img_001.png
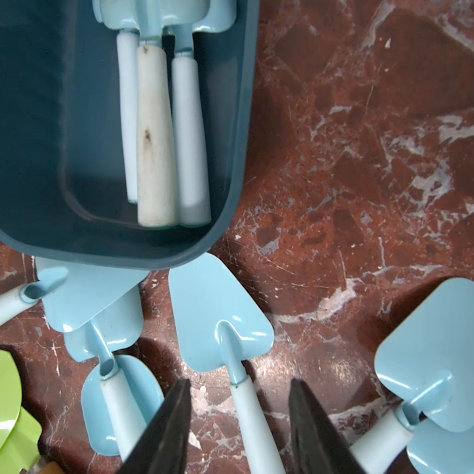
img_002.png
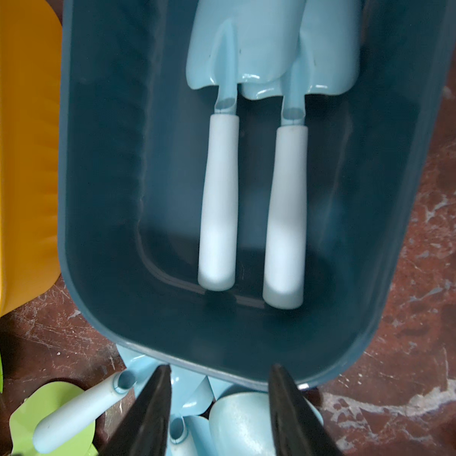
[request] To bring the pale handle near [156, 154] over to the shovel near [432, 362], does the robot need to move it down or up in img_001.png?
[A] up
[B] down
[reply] B
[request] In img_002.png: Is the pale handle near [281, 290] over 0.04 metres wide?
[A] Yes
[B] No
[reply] B
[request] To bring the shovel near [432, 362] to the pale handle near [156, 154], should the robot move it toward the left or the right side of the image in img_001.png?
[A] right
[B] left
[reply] B
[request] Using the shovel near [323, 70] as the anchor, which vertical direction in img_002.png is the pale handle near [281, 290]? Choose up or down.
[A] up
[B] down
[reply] B
